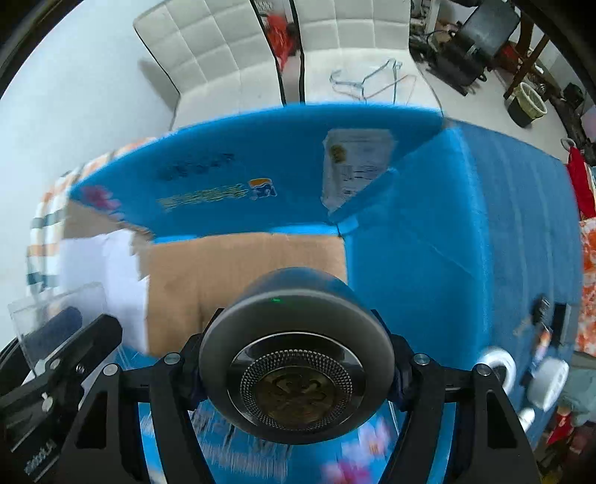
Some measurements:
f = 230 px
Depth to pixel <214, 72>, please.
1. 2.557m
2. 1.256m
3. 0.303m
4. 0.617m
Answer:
4
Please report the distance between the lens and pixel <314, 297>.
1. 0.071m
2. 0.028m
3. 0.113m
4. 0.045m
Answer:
1
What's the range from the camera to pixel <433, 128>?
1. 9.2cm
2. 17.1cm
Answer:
1
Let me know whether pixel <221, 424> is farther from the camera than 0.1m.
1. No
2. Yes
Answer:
2
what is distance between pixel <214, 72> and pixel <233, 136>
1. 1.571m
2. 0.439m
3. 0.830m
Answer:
3
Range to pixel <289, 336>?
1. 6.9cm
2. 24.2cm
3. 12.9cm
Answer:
1
